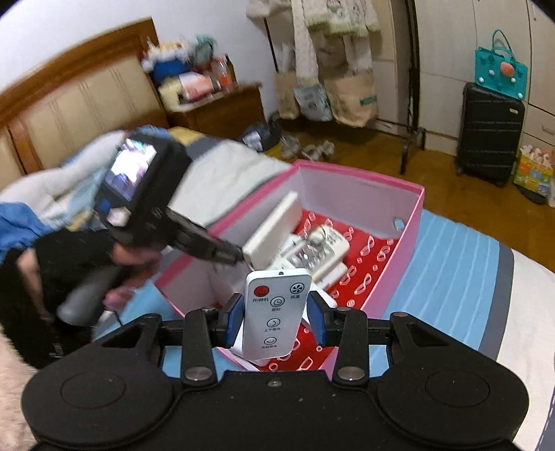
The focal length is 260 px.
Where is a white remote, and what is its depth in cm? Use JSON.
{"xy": [322, 251], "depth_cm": 33.1}
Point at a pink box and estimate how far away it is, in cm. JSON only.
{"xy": [363, 199], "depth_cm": 35.2}
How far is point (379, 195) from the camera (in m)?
0.327
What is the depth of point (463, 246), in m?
0.342
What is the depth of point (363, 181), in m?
0.334
